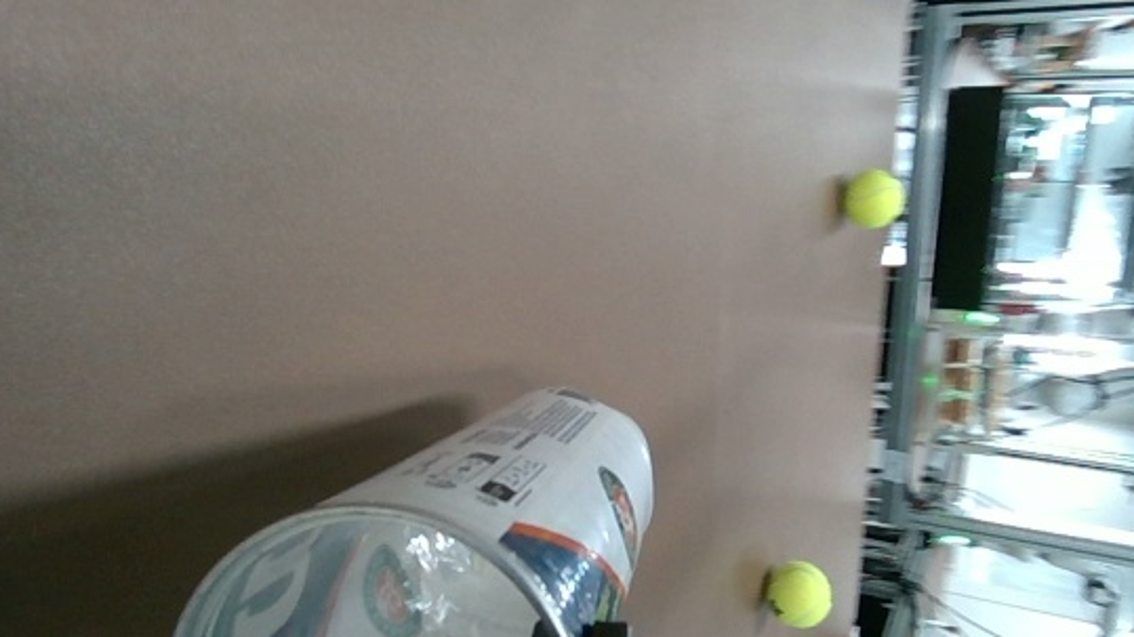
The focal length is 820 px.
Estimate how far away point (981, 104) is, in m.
1.805
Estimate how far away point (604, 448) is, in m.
0.251
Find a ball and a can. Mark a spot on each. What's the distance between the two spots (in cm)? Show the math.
Ball: at (796, 587), depth: about 83.9 cm
Can: at (383, 608), depth: about 21.1 cm
Gap in the image plane: about 27.5 cm
Depth gap = 83.9 - 21.1 = 62.8 cm
Straight-line distance = sqrt(gap in the image plane^2 + depth gap^2) = sqrt(27.5^2 + 62.8^2) = 68.6 cm
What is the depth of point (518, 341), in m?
0.372
